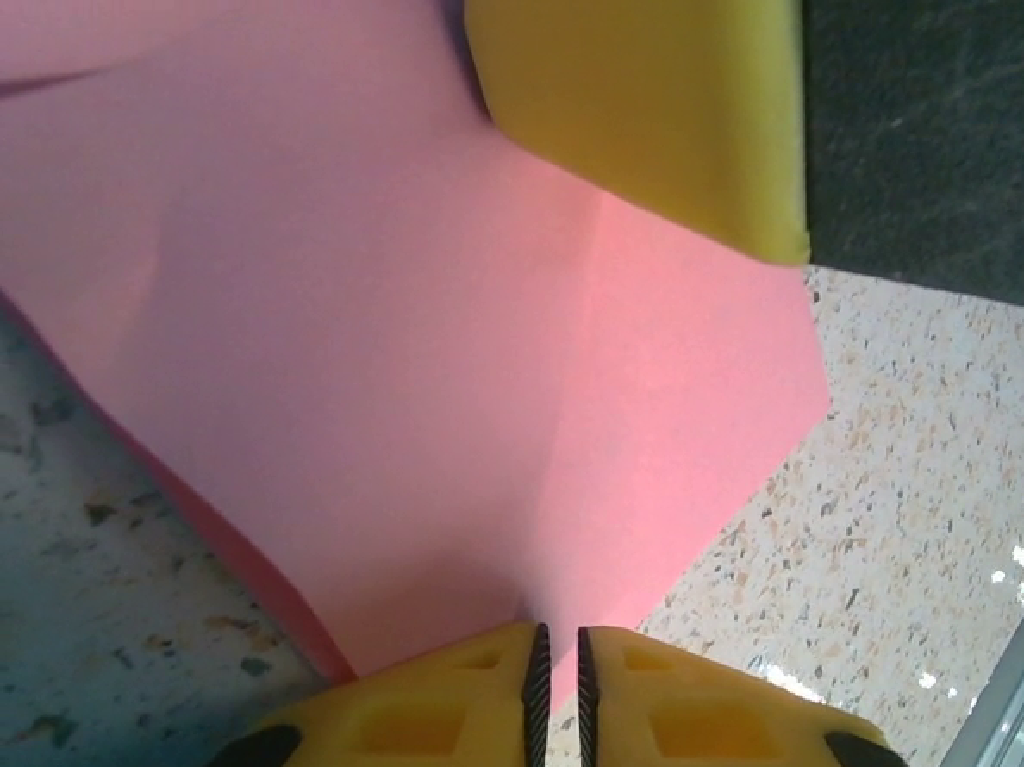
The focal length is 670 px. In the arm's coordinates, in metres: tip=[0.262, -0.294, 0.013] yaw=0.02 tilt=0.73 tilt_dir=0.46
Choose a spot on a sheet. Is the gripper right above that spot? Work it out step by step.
Sheet: at (431, 345)
Going straight down, the gripper lands at: (545, 648)
Offset right in the image ≈ -0.017 m
Offset up in the image ≈ 0.044 m
Image right, in the arm's axes = (cos(yaw), sin(yaw)) = (cos(0.02), sin(0.02)) = (1.000, 0.020)
Image up, in the arm's axes = (-sin(yaw), cos(yaw)) = (-0.020, 1.000)
Move = offset right · image right + offset up · image up = -0.017 · (1.000, 0.020) + 0.044 · (-0.020, 1.000) = (-0.018, 0.044) m
New position = tip + move = (0.262, -0.294) + (-0.018, 0.044) = (0.244, -0.250) m
Length of the move = √((-0.018)² + 0.044²) = 0.048 m
Lined up (within 0.02 m)? 0.048 ≥ 0.02, so no
